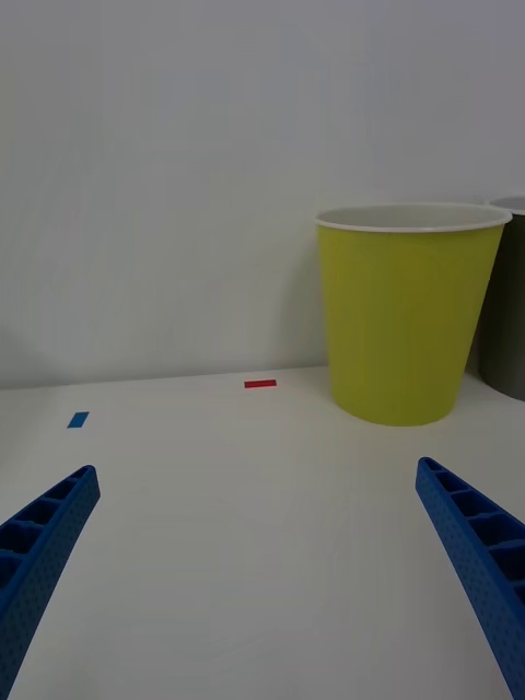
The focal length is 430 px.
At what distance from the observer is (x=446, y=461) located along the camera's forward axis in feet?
1.41

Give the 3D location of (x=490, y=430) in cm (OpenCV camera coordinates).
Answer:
(25.7, 8.7, 47.8)

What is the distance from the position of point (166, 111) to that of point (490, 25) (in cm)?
40.5

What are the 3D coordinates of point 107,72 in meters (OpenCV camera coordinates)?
(-0.180, -0.329, 0.500)

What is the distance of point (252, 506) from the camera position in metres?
0.38

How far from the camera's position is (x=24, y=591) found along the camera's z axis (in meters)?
0.10

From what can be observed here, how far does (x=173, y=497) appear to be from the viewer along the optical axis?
1.314ft

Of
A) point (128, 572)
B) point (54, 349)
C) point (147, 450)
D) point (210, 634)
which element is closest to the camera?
point (210, 634)

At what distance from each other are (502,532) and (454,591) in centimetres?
22.7

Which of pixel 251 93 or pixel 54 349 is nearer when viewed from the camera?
pixel 251 93

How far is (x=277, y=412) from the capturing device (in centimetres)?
53.6

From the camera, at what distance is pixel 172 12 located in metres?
0.48

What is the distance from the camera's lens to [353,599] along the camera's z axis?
297 millimetres

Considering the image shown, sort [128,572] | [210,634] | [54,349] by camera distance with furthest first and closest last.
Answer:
[54,349]
[128,572]
[210,634]

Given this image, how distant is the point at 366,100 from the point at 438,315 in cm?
30.1

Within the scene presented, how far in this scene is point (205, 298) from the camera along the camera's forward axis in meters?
0.61

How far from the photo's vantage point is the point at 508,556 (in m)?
0.11

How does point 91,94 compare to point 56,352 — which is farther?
point 56,352

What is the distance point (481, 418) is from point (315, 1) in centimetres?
51.9

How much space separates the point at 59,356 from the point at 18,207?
20.7 cm

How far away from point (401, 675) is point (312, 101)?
57.2 centimetres

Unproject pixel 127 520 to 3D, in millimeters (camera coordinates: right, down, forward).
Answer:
(-117, 147, 376)

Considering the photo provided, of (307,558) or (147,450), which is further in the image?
(147,450)
